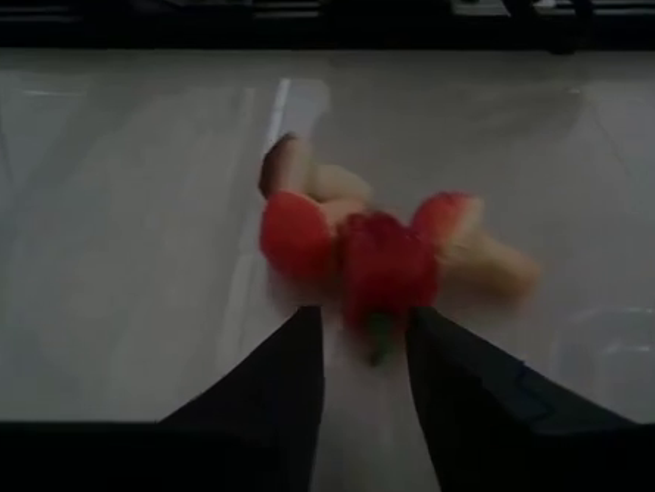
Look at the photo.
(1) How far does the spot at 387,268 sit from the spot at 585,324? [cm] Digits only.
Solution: 5.5
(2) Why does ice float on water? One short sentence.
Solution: Ice floats because it is less dense than liquid water.
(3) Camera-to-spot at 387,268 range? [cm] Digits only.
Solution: 11.5
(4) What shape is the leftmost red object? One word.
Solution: Round
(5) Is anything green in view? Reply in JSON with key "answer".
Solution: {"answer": "yes"}
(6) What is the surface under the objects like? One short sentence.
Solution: It is smooth and slightly shiny, with faint pale reflections.
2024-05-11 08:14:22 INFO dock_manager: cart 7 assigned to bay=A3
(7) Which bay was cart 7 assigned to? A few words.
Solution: Bay A3
